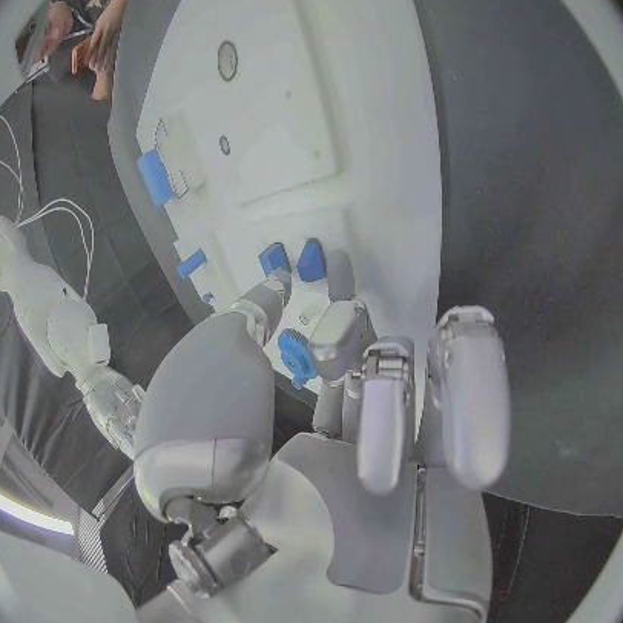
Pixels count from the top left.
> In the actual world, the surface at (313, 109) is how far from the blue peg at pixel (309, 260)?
7.2 cm
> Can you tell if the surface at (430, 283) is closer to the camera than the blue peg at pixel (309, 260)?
yes
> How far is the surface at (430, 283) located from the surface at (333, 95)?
9.8 cm
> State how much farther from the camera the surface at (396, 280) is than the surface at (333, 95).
3.7 cm
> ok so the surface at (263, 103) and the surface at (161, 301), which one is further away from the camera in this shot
the surface at (161, 301)
